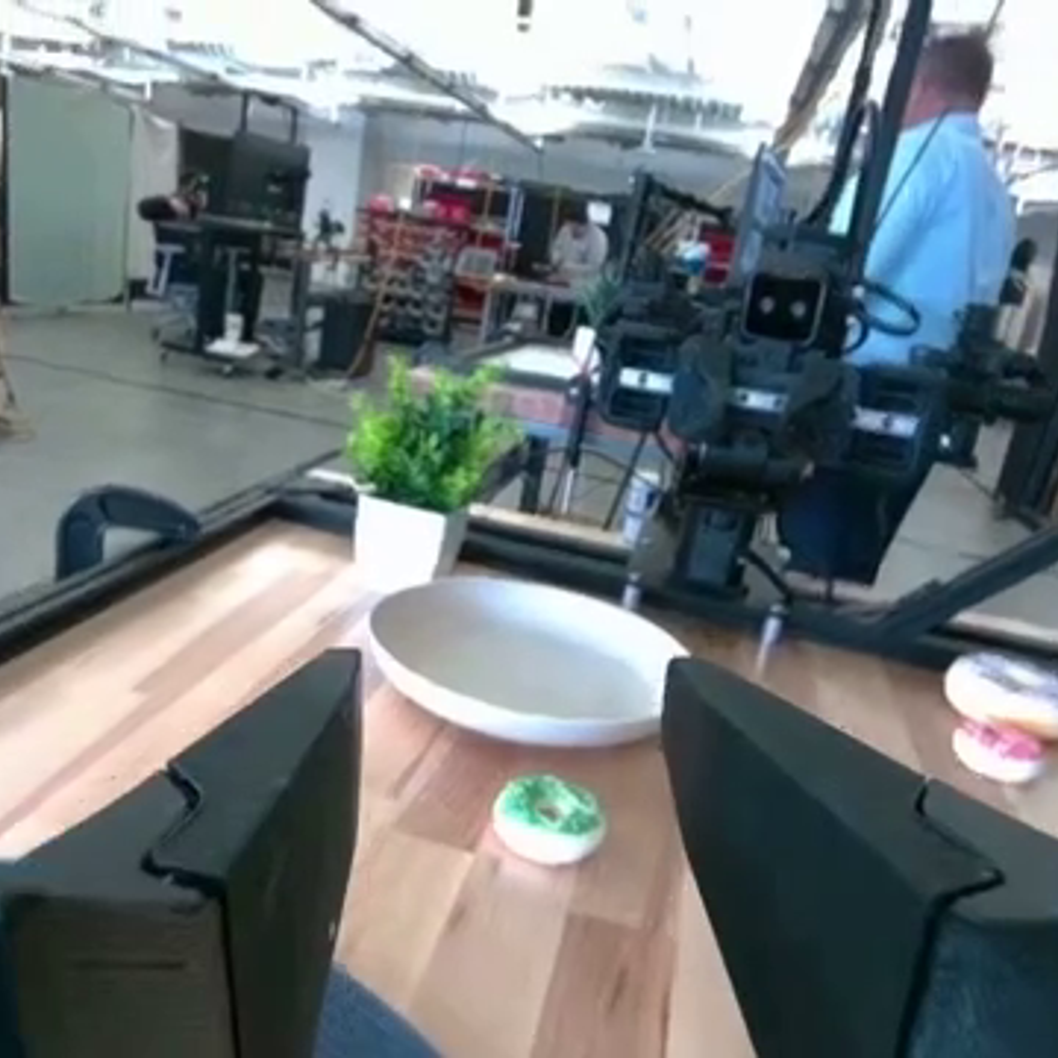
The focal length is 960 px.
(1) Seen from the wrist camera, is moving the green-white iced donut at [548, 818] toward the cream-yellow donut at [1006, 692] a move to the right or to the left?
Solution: Right.
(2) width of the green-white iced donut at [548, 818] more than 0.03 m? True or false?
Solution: True.
